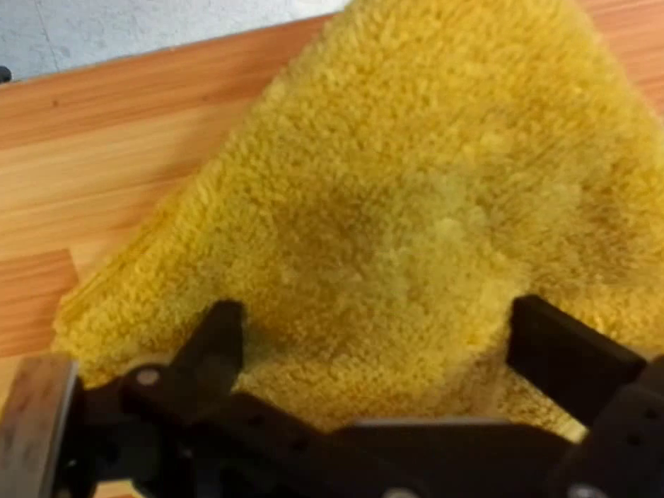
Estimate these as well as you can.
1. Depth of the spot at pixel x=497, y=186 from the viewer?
About 14 centimetres
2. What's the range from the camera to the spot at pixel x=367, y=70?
About 12 centimetres
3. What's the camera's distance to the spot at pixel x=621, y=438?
About 8 centimetres
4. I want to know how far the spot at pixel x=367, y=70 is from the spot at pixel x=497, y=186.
About 4 centimetres
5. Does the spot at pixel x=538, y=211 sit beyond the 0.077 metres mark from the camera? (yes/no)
Yes
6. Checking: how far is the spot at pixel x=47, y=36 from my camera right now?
About 61 centimetres
